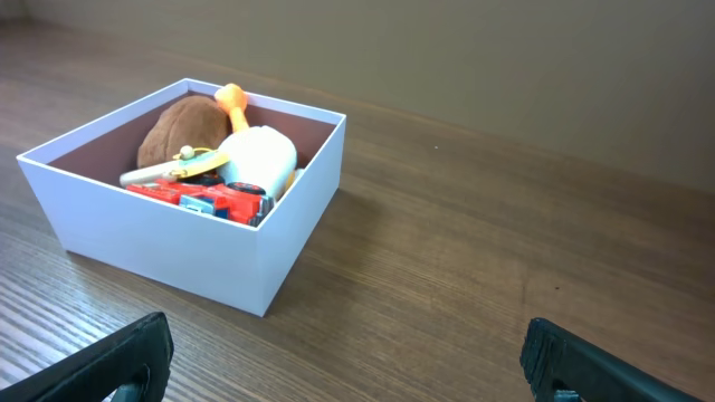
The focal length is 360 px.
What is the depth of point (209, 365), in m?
0.242
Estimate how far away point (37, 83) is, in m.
0.542
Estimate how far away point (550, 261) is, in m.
0.365
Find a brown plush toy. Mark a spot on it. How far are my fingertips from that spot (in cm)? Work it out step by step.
Where the fingertips would meet: pixel (353, 332), depth: about 9.5 cm
Brown plush toy: pixel (192, 124), depth: about 32.8 cm
Forward = object depth - fingertip depth = 32.8 - 9.5 = 23.3 cm
Right of the fingertips: about -14.6 cm
Down from the fingertips: about -10.3 cm
Straight-line distance = sqrt(forward^2 + right^2 + down^2) = sqrt(23.3^2 + (-14.6)^2 + (-10.3)^2) = 29.4 cm
